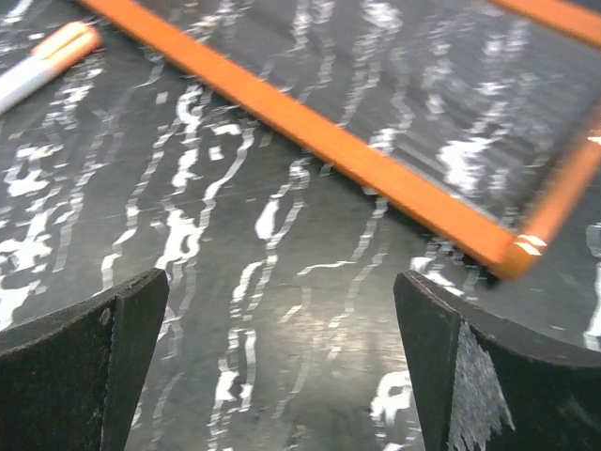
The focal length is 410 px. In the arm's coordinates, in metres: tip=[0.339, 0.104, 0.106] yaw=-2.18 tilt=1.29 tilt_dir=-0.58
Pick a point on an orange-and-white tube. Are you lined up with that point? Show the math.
Orange-and-white tube: pixel (74, 41)
Spot straight below the gripper: (304, 325)
Gap right in the image ≈ -0.176 m
Gap up in the image ≈ 0.221 m
Image right, in the arm's axes = (cos(yaw), sin(yaw)) = (cos(-2.18), sin(-2.18)) = (-0.572, -0.820)
Image up, in the arm's axes = (-sin(yaw), cos(yaw)) = (0.820, -0.572)
Move = gap right · image right + gap up · image up = -0.176 · (-0.572, -0.820) + 0.221 · (0.820, -0.572) = (0.282, 0.018) m
Goal = tip + move = (0.339, 0.104) + (0.282, 0.018) = (0.621, 0.122) m
Distance to move = √(0.282² + 0.018²) = 0.283 m
Lined up (within 0.02 m)? 0.283 ≥ 0.02, so no
